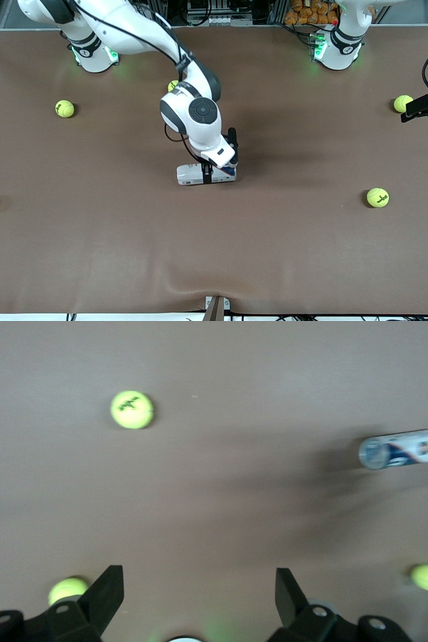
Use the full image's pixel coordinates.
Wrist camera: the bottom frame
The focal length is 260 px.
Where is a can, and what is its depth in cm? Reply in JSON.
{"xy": [395, 450], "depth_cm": 54.8}
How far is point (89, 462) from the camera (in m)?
0.522
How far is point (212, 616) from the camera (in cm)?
66.8
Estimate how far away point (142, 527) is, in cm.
57.6
